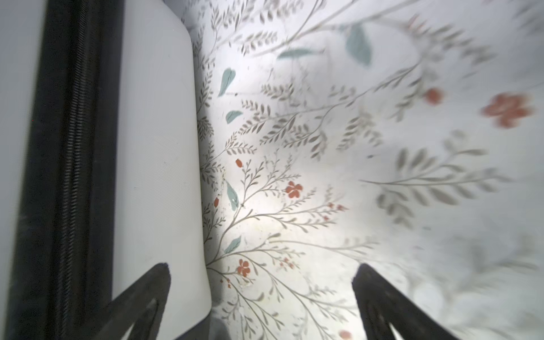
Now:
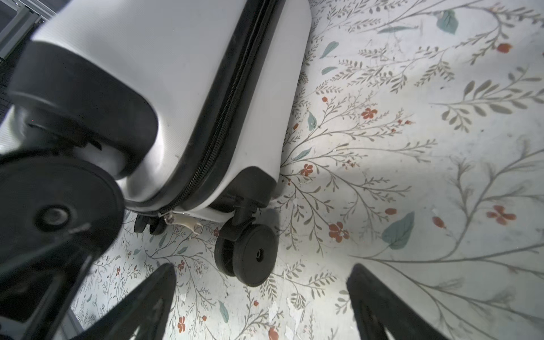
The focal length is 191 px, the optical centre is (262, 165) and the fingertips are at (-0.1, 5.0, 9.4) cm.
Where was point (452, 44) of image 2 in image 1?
[370, 85]
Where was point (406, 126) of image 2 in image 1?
[339, 213]
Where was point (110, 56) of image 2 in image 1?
out of view
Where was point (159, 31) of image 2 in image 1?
out of view
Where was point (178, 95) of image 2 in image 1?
out of view
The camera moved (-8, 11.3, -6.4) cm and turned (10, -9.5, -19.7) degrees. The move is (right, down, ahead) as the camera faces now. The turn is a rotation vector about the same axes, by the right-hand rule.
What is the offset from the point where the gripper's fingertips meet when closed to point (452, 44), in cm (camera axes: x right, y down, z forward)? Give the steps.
Match in image 1: (370, 85)
Lens distortion: small
Without the rotation = (370, 85) rotated by (-10, 9.5, 19.7) degrees = (428, 163)
Disparity in y = 163 - 44 = 119 px
Pixels from centre = 163 - 165 = -2 px
Depth = (focal length · move down - pixels from centre · move ahead) / disparity = (191 · 11.3 - (-2) · (-6.4)) / 119 = (2158.3 - 12.8) / 119 = 2145.5 / 119 = 18.0 cm
Right of the camera ≈ 18.0 cm
Down from the camera ≈ -10.6 cm
Offset = (right, down, depth) - fingertips = (18.0, -10.6, 18.0) - (-0.1, 5.0, 9.4) = (18.1, -15.6, 8.6) cm
Is that point where the fingertips would close? no
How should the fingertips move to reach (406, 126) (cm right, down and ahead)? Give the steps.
Match in image 1: (339, 213)
Lens distortion: small
Without the rotation = (339, 213) rotated by (-10, 9.5, 19.7) degrees = (355, 289)
Disparity in y = 289 - 126 = 163 px
Pixels from centre = 289 - 165 = 124 px
Depth = (focal length · move down - pixels from centre · move ahead) / disparity = (191 · 11.3 - 124 · (-6.4)) / 163 = (2158.3 - (-793.6)) / 163 = 2951.9 / 163 = 18.1 cm
Right of the camera ≈ 13.7 cm
Down from the camera ≈ -3.5 cm
Offset = (right, down, depth) - fingertips = (13.7, -3.5, 18.1) - (-0.1, 5.0, 9.4) = (13.8, -8.5, 8.7) cm
Is that point where the fingertips would close? no
